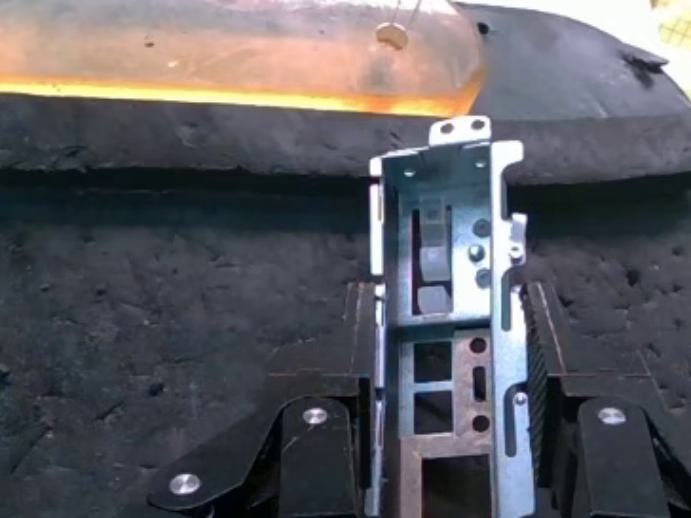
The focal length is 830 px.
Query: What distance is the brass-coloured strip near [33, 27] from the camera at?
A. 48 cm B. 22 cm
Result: B
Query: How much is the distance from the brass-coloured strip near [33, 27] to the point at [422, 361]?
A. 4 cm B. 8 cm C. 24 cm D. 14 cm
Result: D
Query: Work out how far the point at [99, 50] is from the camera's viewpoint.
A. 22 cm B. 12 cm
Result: A
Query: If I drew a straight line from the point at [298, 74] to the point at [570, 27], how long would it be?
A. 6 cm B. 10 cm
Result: B
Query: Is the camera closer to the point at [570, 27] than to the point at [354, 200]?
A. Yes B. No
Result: B
